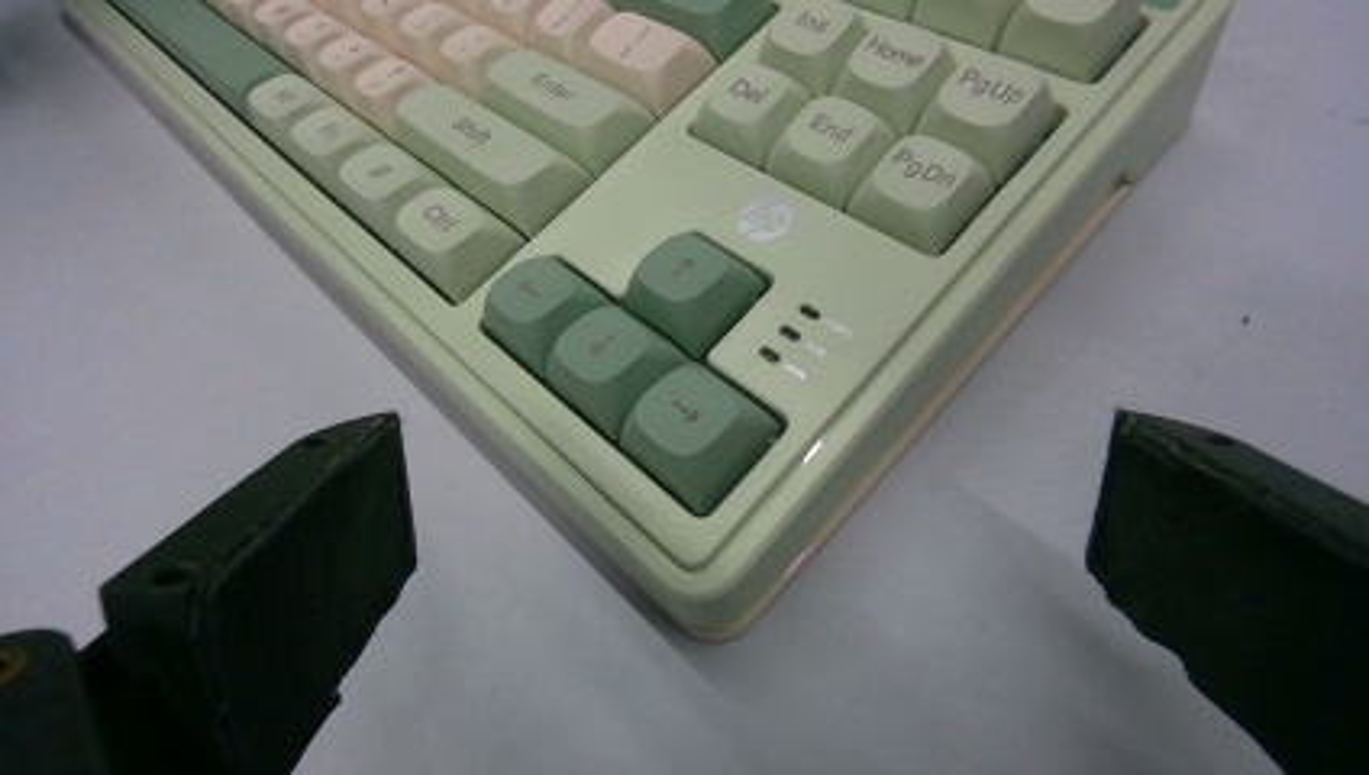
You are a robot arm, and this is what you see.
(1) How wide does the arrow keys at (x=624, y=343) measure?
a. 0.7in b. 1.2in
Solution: a
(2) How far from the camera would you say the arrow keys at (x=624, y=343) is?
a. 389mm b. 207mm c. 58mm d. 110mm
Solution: d
